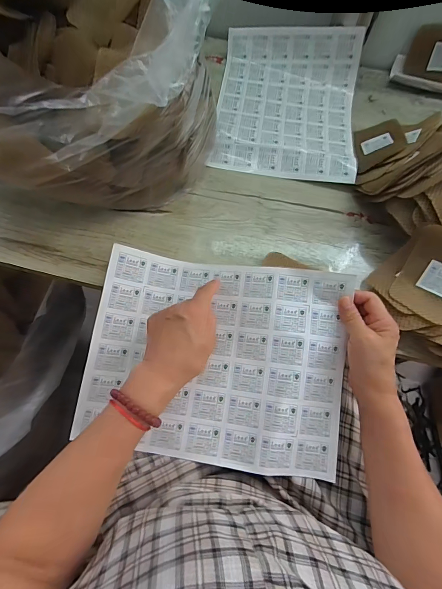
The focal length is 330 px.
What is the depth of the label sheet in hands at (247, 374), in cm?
41.9
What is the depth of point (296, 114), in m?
0.561
